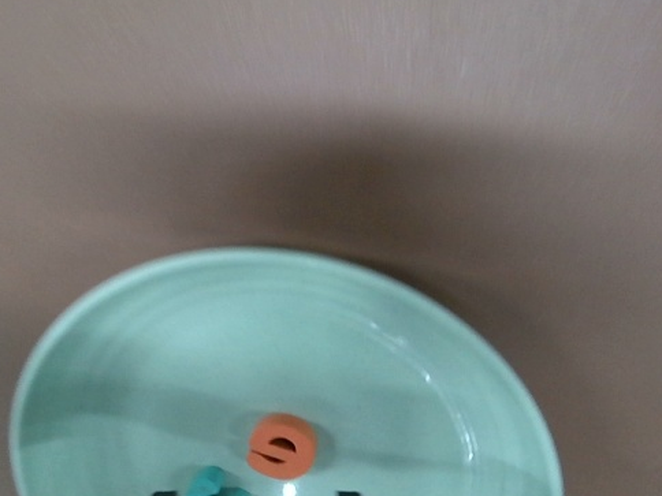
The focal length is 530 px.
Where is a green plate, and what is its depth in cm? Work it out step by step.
Pixel: (149, 384)
Endpoints: (11, 449), (548, 437)
Size in the image = √((548 - 11)² + (449 - 437)²) = 537 px
Physical size ≈ 18.7 cm
Distance from the camera = focal length × physical size / size in the image = 530 × 18.7 / 537 = 18.5 cm
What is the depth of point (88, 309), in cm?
16.9
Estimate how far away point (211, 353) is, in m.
0.20
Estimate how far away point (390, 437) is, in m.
0.20
